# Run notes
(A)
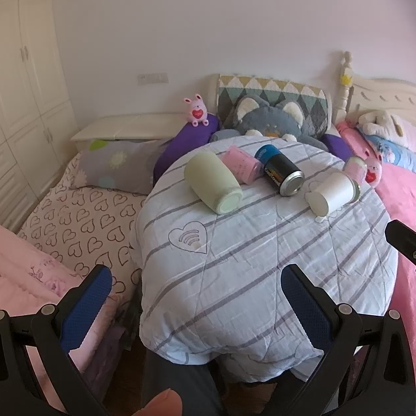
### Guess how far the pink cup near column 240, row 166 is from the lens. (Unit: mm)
388 millimetres

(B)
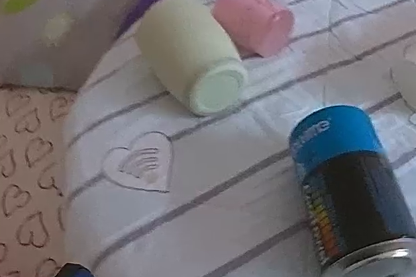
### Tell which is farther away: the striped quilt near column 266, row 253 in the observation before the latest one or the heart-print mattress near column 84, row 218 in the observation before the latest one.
The heart-print mattress

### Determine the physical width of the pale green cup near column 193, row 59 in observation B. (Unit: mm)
72 millimetres

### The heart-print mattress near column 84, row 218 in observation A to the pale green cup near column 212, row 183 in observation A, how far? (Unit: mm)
892 millimetres

